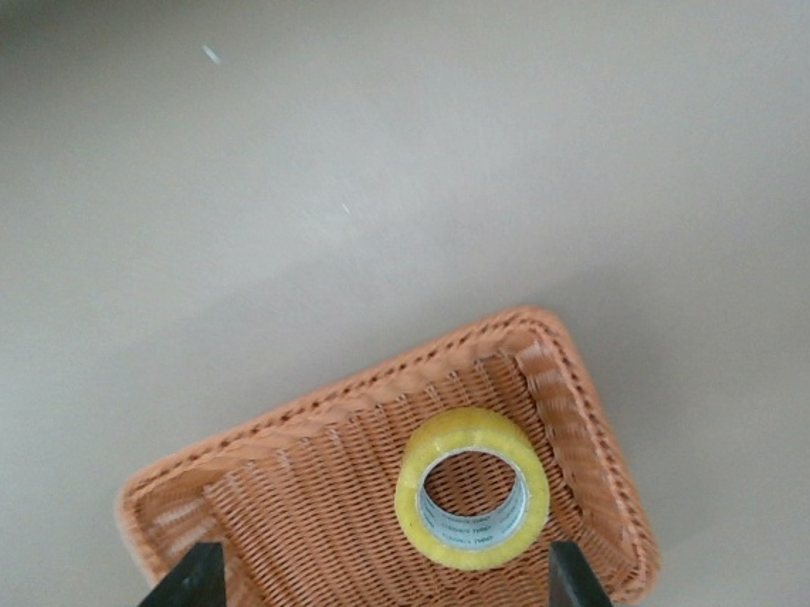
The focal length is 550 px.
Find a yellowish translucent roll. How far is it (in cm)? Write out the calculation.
Pixel: (464, 542)
Edges: (400, 524), (537, 456)
Apparent size = sqrt((537 - 400)^2 + (524 - 456)^2) = 153 px
Physical size ≈ 10.5 cm
Depth = focal length * physical size / apparent size = 550 * 10.5 / 153 = 37.7 cm
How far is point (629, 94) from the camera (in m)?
0.409
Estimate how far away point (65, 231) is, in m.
0.414
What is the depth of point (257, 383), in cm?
43.3
